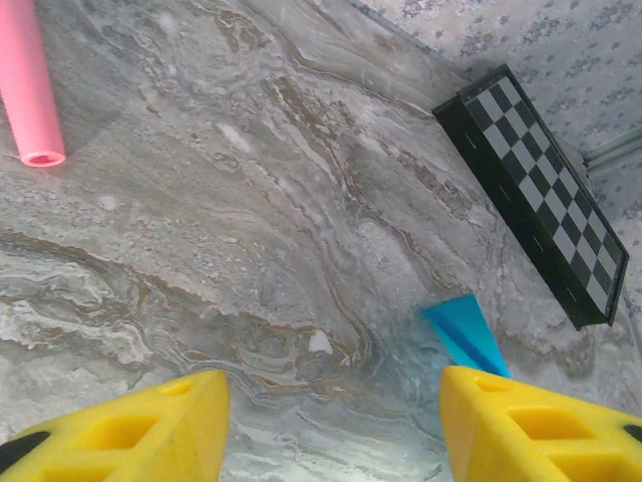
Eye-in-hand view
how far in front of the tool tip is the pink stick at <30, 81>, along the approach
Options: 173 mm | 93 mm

173 mm

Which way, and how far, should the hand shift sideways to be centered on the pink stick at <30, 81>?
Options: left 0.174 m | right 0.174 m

left 0.174 m

